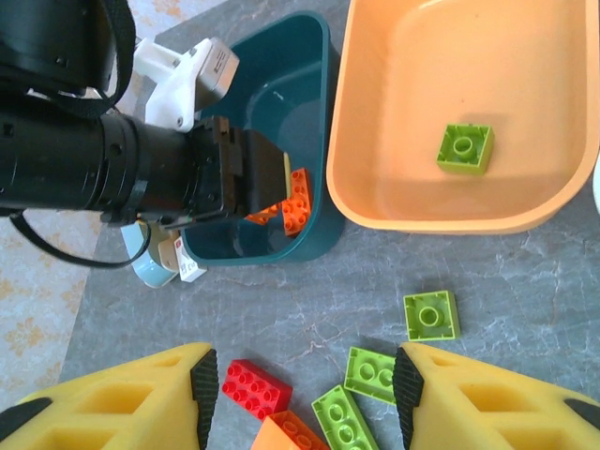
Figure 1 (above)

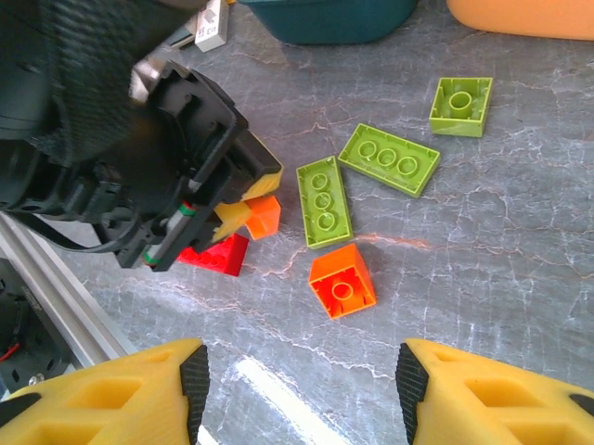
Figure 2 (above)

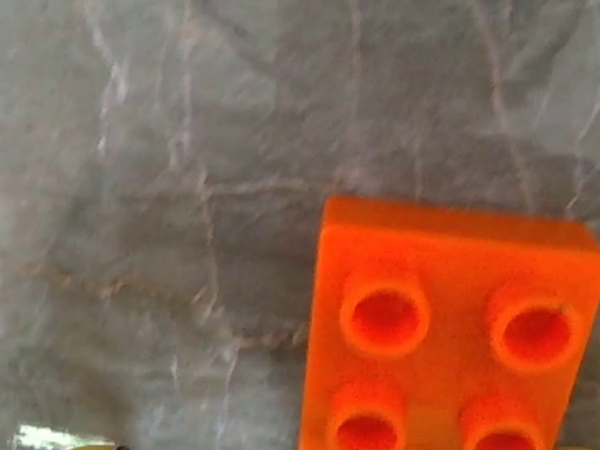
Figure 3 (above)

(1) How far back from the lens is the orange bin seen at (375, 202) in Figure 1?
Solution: 31.2 centimetres
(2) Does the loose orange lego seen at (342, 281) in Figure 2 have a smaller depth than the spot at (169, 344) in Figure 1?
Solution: Yep
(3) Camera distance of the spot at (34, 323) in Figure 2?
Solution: 36.8 centimetres
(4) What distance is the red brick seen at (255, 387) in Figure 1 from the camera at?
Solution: 32.2 centimetres
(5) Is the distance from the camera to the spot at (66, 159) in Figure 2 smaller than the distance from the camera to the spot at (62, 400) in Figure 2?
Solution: Nope
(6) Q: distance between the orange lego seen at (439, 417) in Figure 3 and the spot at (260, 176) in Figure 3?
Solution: 3.6 centimetres
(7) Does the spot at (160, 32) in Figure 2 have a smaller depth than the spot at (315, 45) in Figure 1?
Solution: Yep
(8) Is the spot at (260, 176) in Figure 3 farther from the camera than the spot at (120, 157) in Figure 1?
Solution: Nope
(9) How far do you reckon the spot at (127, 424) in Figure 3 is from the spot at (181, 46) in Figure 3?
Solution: 5.5 centimetres
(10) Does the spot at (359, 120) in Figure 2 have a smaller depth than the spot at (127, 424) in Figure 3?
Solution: Nope
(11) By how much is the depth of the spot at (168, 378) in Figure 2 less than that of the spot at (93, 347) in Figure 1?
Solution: 45.4 centimetres
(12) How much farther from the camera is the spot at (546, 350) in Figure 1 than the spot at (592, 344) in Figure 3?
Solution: 14.5 centimetres
